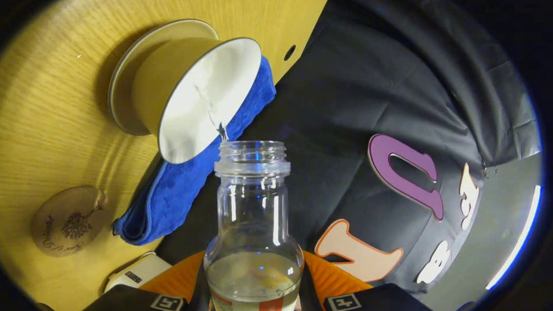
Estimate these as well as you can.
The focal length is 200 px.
Q1. What depth does the camera see pixel (383, 103) at? Tell me briefly.
A1. The z-distance from the camera to pixel (383, 103) is 53.9cm.

Q2. quick q: pixel (338, 150) under 30cm from the cam?
A2. no

Q3. is the camera less than 3cm away from pixel (165, 288)
A3. no

Q4. Compute the depth of pixel (263, 201) in camera coordinates. Tell me briefly.
A4. The distance between the lens and pixel (263, 201) is 9.9cm.

Q5. Less than 100cm from the camera: is that where pixel (264, 98) is?
A5. yes

